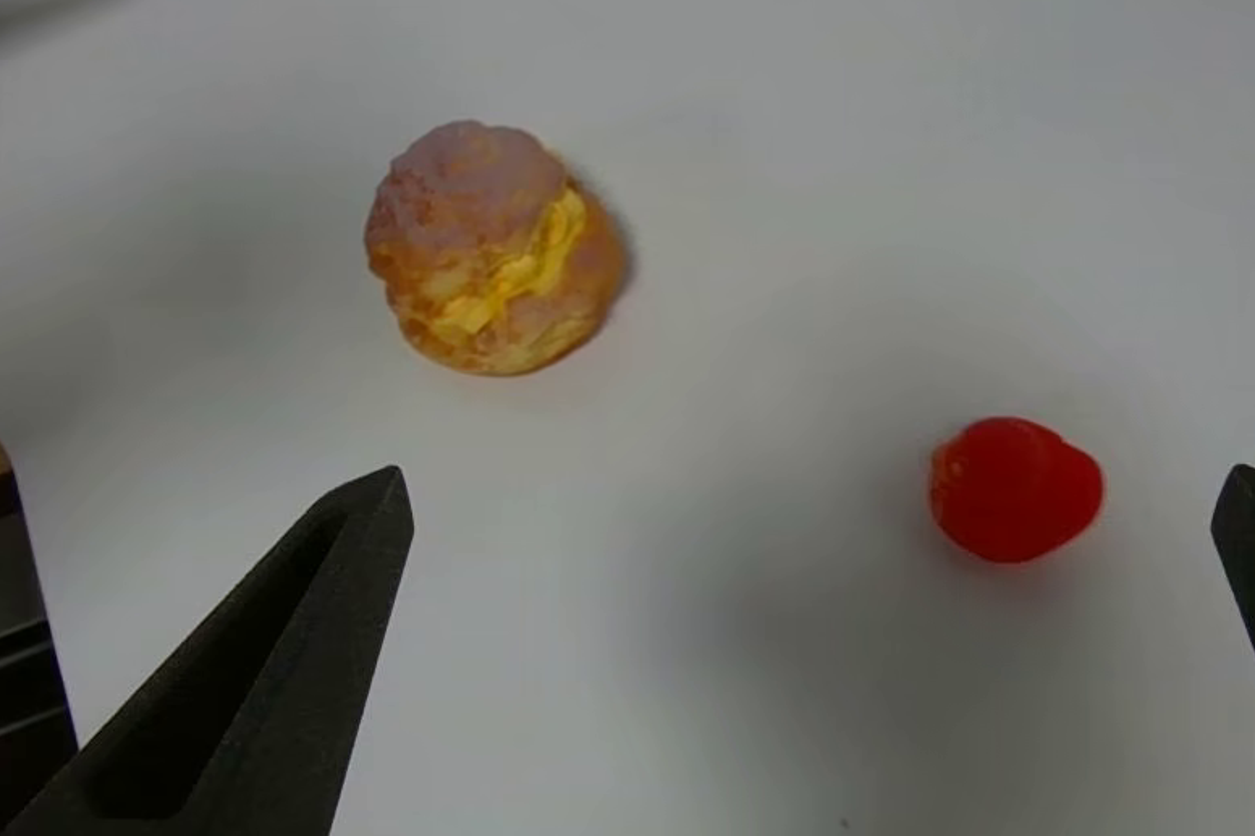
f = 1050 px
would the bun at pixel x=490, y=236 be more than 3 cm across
Yep.

